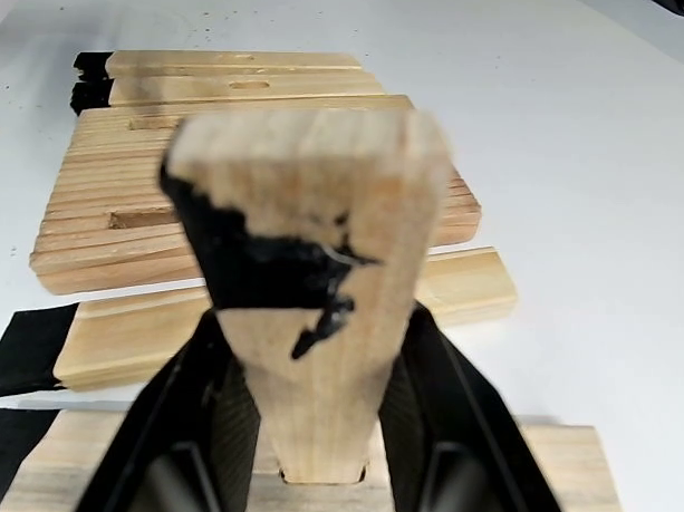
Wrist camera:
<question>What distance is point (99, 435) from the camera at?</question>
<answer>The depth of point (99, 435) is 11 centimeters.</answer>
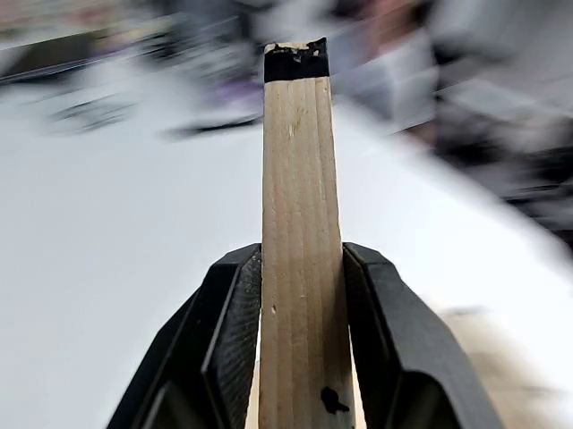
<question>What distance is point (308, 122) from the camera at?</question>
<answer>The depth of point (308, 122) is 11 centimeters.</answer>
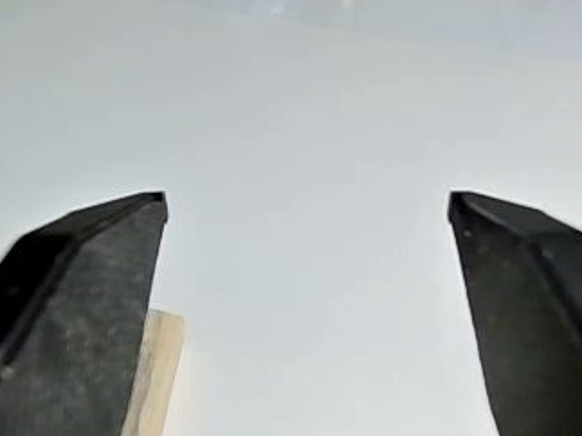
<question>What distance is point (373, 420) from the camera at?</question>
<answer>The depth of point (373, 420) is 17 centimeters.</answer>
